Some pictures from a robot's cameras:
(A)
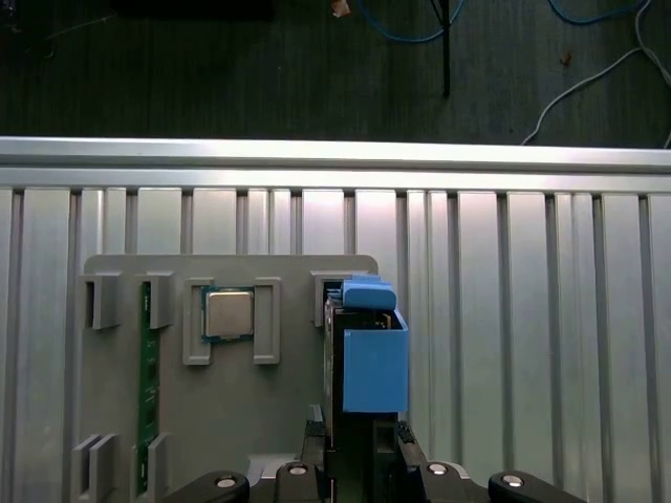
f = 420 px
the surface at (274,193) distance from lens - 12.0 inches.
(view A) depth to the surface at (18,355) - 11.1 inches.
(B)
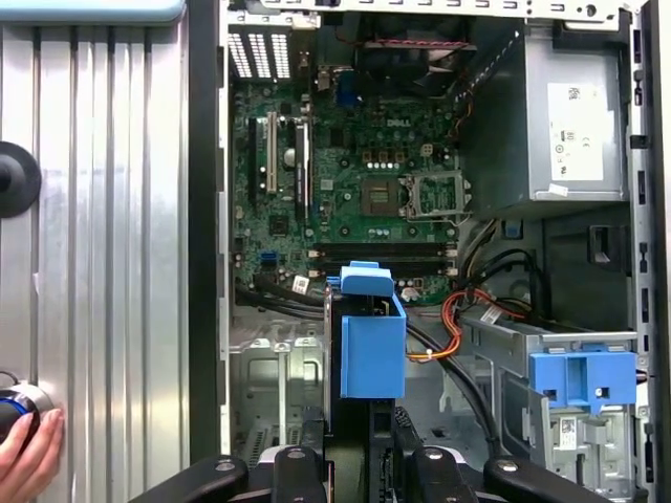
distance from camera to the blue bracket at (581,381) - 12.3 inches.
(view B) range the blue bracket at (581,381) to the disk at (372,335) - 10.5 inches.
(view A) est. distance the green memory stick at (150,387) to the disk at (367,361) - 8.0 inches.
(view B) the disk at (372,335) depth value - 5.0 inches.
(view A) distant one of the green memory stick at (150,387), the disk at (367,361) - The green memory stick.
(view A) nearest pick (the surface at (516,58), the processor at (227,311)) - The processor at (227,311).
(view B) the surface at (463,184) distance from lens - 17.3 inches.
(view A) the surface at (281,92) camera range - 44.4 inches.
